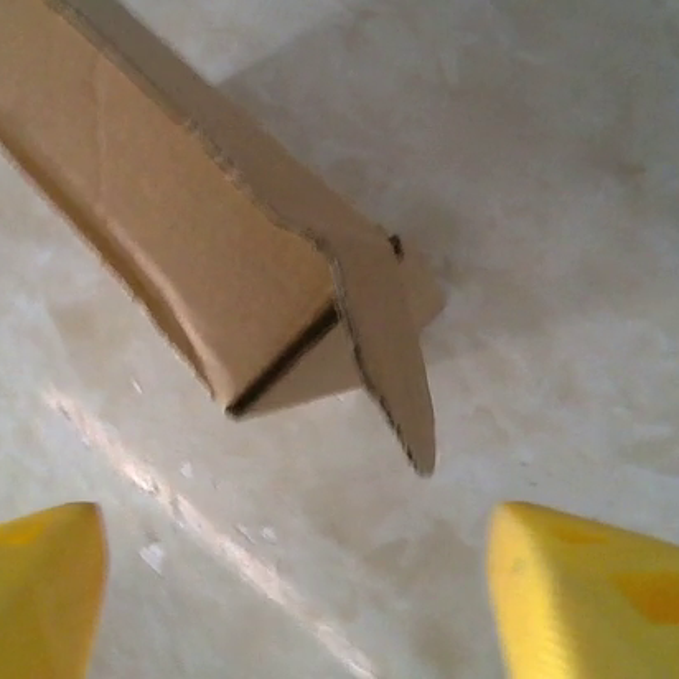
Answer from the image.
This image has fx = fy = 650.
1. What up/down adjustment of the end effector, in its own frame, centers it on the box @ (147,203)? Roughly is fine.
up by 0.03 metres
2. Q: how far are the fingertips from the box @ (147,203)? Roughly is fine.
approx 0.08 metres
